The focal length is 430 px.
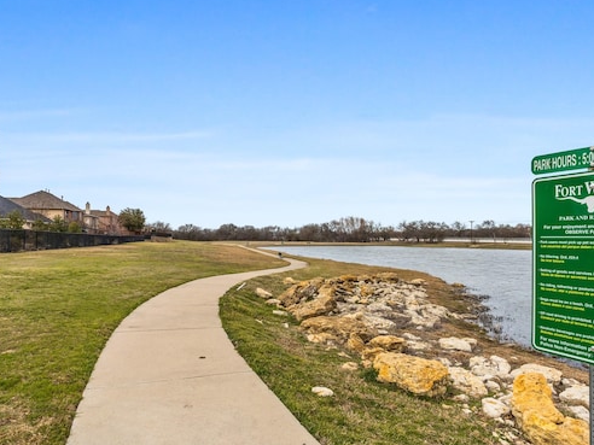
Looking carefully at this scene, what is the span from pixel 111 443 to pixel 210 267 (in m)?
22.9

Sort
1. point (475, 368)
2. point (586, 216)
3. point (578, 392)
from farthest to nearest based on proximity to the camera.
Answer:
point (475, 368)
point (578, 392)
point (586, 216)

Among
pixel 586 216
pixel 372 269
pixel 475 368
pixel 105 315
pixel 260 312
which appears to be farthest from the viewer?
pixel 372 269

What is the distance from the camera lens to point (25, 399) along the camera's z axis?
476cm

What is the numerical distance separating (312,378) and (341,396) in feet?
2.45

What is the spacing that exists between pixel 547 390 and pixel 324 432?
9.88ft

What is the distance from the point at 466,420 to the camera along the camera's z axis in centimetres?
512

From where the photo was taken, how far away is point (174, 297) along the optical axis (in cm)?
1279

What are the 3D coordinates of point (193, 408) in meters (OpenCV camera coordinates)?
(-1.11, 2.01, 4.62)

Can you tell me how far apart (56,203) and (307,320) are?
79727mm

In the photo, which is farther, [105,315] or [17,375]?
[105,315]

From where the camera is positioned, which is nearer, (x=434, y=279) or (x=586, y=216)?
(x=586, y=216)

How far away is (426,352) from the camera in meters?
9.44

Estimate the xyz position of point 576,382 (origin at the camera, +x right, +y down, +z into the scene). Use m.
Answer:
(5.01, 2.88, 7.63)

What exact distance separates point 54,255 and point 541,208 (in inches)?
1158

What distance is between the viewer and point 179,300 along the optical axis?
1211 cm

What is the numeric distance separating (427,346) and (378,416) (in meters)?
5.74

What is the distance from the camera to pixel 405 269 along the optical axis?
37.6 m

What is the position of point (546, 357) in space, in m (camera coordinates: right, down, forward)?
(6.17, 3.36, 10.56)

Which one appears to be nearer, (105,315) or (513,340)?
(105,315)

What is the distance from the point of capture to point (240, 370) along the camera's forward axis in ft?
19.7

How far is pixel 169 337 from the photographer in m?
7.79

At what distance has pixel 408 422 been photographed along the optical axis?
478 centimetres
